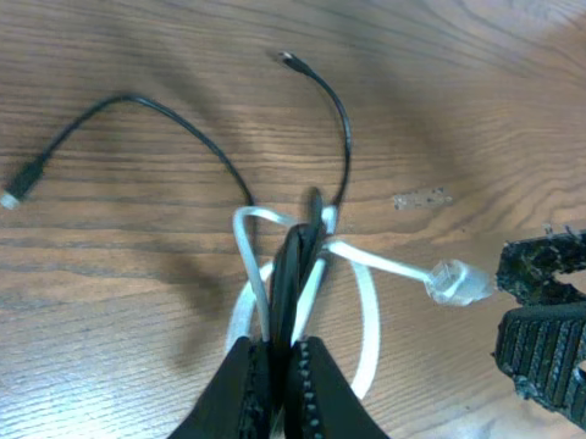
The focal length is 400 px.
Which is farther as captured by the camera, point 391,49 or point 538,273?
point 391,49

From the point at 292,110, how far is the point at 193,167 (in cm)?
10.1

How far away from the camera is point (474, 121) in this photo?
1.489 feet

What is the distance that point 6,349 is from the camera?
0.21 meters

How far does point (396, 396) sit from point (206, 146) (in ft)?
0.85

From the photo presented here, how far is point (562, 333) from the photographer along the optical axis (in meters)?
0.08

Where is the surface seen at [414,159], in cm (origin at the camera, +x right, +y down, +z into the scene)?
(11.9, -5.9, 39.4)

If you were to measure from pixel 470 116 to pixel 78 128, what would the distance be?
0.40 meters

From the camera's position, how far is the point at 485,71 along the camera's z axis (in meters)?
0.48

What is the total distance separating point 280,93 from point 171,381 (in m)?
0.23

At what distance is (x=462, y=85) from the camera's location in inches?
17.82

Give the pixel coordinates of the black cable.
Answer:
[192,128]

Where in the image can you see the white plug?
[457, 283]

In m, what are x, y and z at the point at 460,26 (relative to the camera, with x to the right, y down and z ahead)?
(0.197, -0.227, 0.468)

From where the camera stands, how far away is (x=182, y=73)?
28.2 centimetres

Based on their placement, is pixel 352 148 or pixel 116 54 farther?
pixel 352 148

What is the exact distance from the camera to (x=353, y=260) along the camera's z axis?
1.108ft

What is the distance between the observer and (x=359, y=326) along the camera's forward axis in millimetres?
332

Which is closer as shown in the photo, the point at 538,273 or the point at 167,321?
the point at 538,273
